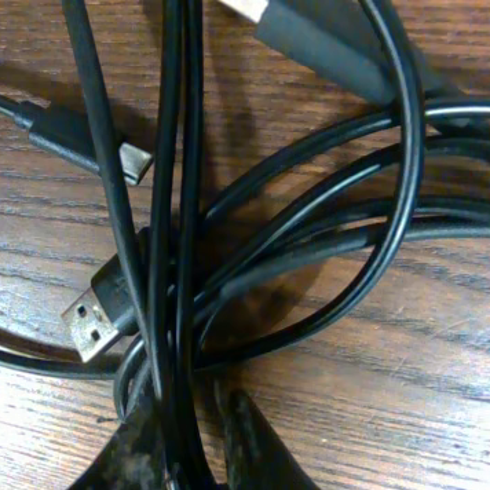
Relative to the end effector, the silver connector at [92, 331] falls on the left.
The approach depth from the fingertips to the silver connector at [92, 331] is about 0.011 m.
